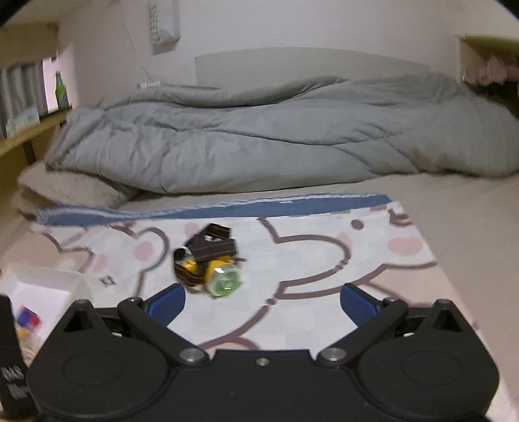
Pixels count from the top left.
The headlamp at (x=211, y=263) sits 12.9in from the camera.
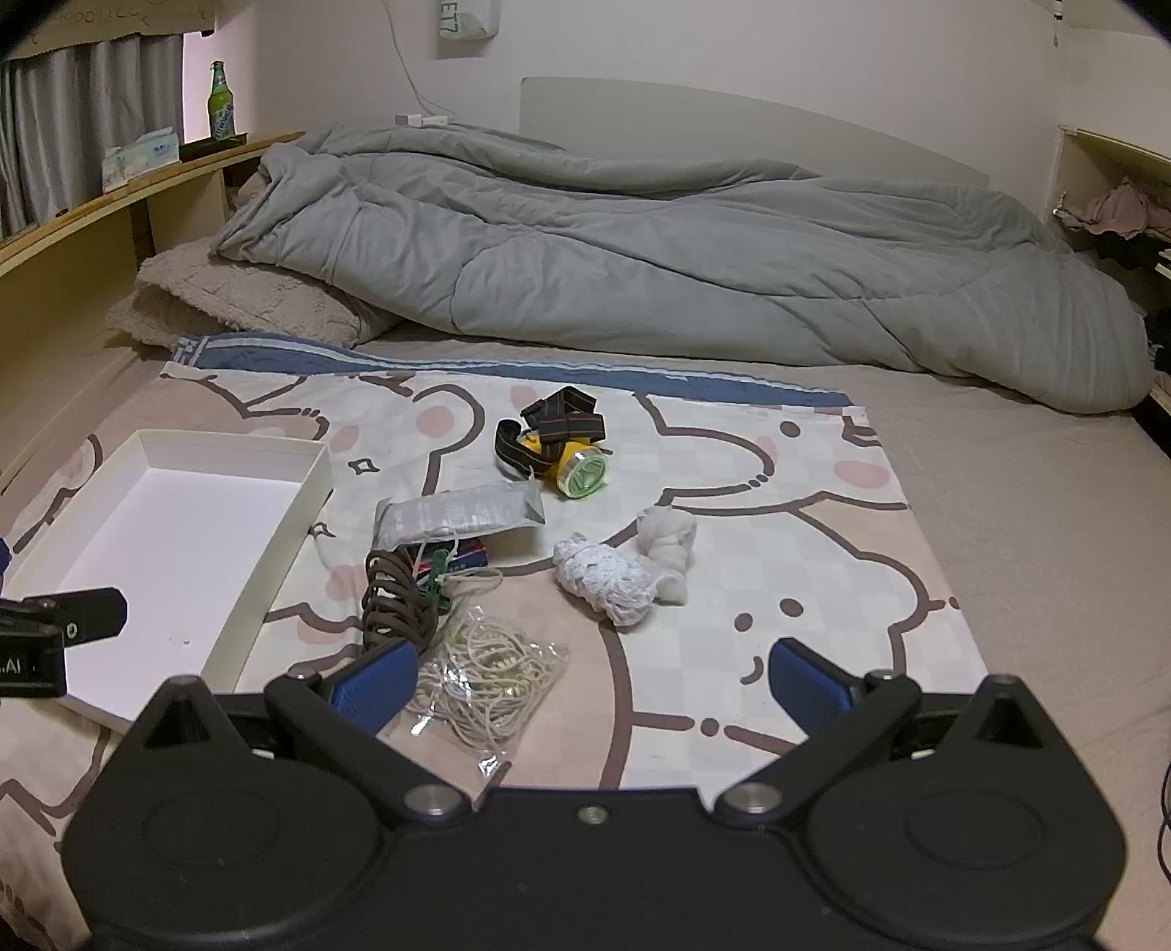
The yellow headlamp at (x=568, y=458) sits 19.0in from the camera.
